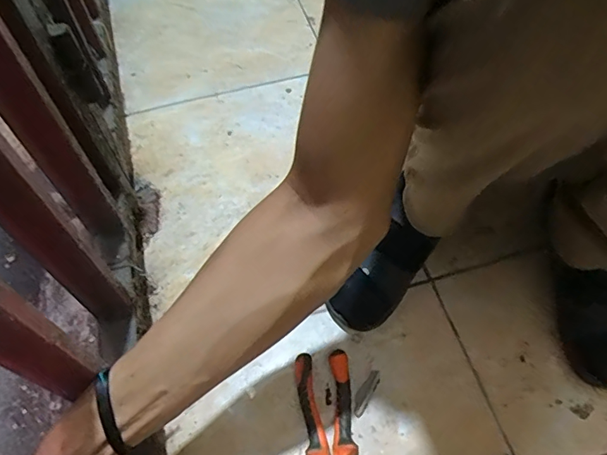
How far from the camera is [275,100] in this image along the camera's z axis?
769 millimetres

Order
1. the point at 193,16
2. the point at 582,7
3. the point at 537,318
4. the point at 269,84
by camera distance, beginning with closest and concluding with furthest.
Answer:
the point at 582,7
the point at 537,318
the point at 269,84
the point at 193,16

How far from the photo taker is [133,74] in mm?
816

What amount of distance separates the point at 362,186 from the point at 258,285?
9.8 centimetres

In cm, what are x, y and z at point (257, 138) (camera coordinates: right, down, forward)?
(-7.0, -13.6, 72.6)

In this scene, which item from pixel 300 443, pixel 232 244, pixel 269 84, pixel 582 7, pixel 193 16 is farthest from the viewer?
pixel 193 16

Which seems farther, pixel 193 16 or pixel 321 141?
pixel 193 16

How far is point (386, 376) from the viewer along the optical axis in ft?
1.708

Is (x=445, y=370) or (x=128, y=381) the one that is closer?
(x=128, y=381)

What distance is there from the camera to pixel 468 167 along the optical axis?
1.036 ft

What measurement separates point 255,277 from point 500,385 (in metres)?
0.341

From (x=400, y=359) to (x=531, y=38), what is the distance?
0.413 meters

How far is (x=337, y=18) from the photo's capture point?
0.778 ft

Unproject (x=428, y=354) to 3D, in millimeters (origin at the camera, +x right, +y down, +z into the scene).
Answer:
(141, 143, 538)

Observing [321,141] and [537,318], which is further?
[537,318]

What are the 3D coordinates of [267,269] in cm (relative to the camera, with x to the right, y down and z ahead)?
(-2.5, 2.9, 32.6)

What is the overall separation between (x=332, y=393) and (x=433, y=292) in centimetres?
17.2

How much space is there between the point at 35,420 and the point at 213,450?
27.4cm

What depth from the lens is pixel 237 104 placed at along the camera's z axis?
0.763 meters

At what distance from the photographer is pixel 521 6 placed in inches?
6.93

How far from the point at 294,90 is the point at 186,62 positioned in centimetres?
20.3

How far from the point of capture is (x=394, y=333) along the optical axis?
54.8cm

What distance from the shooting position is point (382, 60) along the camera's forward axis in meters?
0.241
